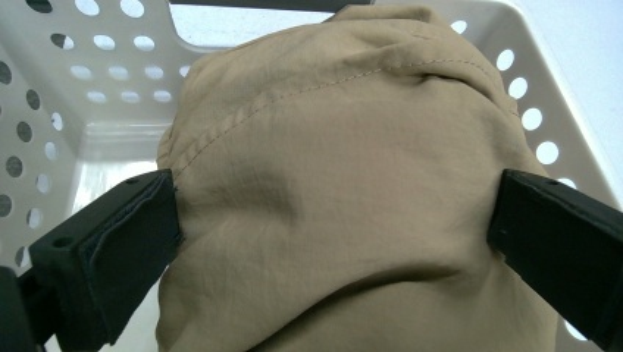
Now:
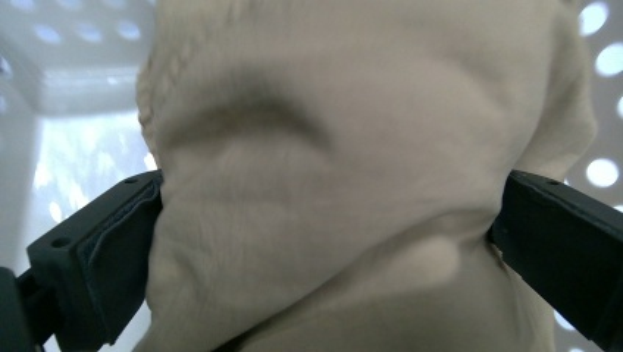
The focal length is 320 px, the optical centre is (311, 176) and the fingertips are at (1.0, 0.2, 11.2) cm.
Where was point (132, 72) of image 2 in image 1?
[159, 130]
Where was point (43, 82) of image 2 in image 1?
[85, 133]
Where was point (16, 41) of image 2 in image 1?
[68, 99]
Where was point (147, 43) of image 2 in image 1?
[175, 106]
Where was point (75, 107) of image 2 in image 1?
[109, 154]
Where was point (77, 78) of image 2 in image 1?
[114, 130]
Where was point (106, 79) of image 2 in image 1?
[138, 132]
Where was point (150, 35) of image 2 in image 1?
[177, 104]
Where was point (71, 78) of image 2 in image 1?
[109, 130]
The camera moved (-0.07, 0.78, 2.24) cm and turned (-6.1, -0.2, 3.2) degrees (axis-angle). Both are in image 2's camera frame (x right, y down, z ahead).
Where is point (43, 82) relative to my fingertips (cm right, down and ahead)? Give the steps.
In image 1: (85, 133)
Lens distortion: small
With the camera's turn undone = (85, 133) rotated by (6.1, 0.2, -3.2) degrees = (80, 111)
Parallax in x = 80 − 43 = 37 px
Pixels from centre = 80 − 311 = -231 px
Depth = (focal length × move right − pixels from centre × move ahead) / parallax = (320 × (-0.07) − (-231) × 2.24) / 37 = (-22.4 − (-517.44)) / 37 = 495.04 / 37 = 13.4 cm
Right of the camera ≈ -11.4 cm
Down from the camera ≈ -4.0 cm
From the fingertips = (right, down, depth) − fingertips = (-11.4, -4.0, 13.4) − (1.0, 0.2, 11.2) = (-12.4, -4.2, 2.2) cm
Between the fingers? no
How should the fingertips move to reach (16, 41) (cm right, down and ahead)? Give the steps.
In image 1: (68, 99)
Lens distortion: small
With the camera's turn undone = (68, 99) rotated by (6.1, 0.2, -3.2) degrees = (58, 76)
Parallax in x = 58 − 16 = 42 px
Pixels from centre = 58 − 311 = -253 px
Depth = (focal length × move right − pixels from centre × move ahead) / parallax = (320 × (-0.07) − (-253) × 2.24) / 42 = (-22.4 − (-566.72)) / 42 = 544.32 / 42 = 13.0 cm
Right of the camera = (x − centre x) × depth / focal length = (16 − 311) × 13.0 / 320 = -12.0 cm
Down from the camera = (y − centre y) × depth / focal length = (41 − 176) × 13.0 / 320 = -5.5 cm
From the fingertips = (right, down, depth) − fingertips = (-12.0, -5.5, 13.0) − (1.0, 0.2, 11.2) = (-13.0, -5.7, 1.8) cm
Between the fingers? no
